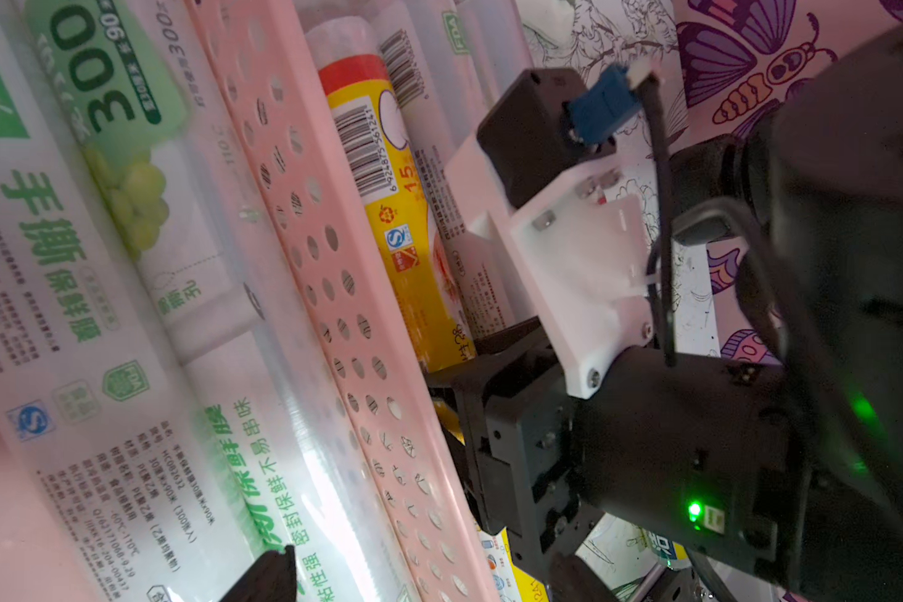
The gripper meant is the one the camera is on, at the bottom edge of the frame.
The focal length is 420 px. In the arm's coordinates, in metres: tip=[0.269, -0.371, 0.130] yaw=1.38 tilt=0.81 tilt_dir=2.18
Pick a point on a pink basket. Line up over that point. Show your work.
Pink basket: pixel (450, 550)
Spot straight below the gripper: (316, 503)
Offset right in the image ~ 0.039 m
Offset up in the image ~ -0.016 m
Image right, in the arm's axes = (cos(yaw), sin(yaw)) = (cos(1.38), sin(1.38)) = (0.190, 0.982)
Image up, in the arm's axes = (-sin(yaw), cos(yaw)) = (-0.982, 0.190)
Move = offset right * image right + offset up * image up = 0.039 * (0.190, 0.982) + (-0.016) * (-0.982, 0.190) = (0.023, 0.035) m
New position = tip + move = (0.269, -0.371) + (0.023, 0.035) = (0.292, -0.336) m
Length of the move = sqrt(0.023**2 + 0.035**2) = 0.042 m
Lined up to begin with (within 0.02 m)? 0.042 >= 0.02, so no
